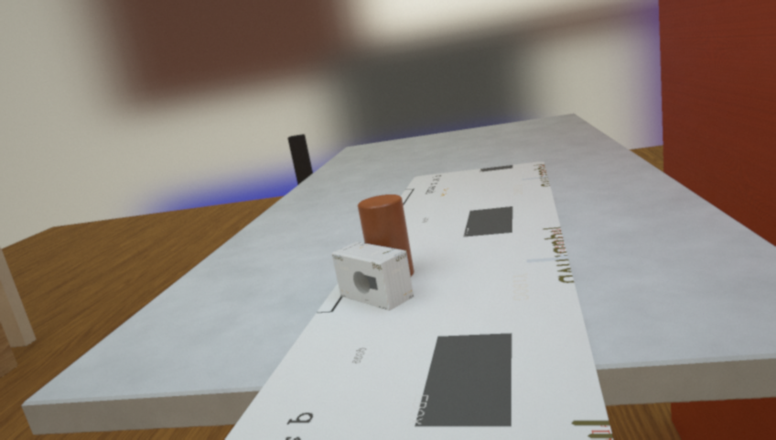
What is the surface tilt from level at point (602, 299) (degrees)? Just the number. 0
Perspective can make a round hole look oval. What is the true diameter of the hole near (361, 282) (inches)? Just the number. 0.8
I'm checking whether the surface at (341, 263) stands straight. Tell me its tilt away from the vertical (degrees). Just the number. 0
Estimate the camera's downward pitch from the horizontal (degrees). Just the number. 16
